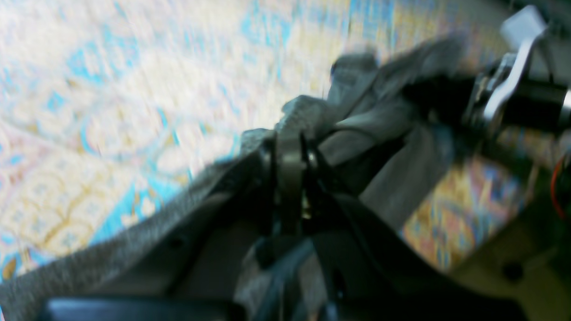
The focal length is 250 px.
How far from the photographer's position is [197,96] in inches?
13.13

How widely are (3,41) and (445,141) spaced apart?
60.7cm

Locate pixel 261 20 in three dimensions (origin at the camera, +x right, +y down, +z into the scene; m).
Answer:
(-0.043, -0.250, 0.450)

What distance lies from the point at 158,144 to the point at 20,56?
0.790ft

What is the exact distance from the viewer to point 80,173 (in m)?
0.251

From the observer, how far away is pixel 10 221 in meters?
0.216

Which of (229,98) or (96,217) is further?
(229,98)

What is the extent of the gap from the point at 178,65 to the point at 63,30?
181 millimetres

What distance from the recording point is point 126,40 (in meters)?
0.373

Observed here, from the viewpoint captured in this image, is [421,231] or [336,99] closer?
[421,231]

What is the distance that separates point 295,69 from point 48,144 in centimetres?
32.0

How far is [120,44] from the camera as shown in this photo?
367 mm

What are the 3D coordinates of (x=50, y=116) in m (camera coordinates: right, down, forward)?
(-0.266, -0.050, 0.284)

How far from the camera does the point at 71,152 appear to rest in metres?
0.263

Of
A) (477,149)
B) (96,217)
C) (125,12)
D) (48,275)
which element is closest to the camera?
(48,275)

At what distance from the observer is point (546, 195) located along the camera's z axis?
307mm

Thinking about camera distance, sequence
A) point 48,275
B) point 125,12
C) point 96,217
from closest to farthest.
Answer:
1. point 48,275
2. point 96,217
3. point 125,12

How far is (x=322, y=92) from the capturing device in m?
0.372

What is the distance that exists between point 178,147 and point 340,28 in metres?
0.376

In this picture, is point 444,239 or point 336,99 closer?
point 444,239

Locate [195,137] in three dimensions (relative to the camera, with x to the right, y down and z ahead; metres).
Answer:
(-0.106, -0.028, 0.297)

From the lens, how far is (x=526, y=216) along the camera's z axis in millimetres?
288

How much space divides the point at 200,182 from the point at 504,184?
0.363 m
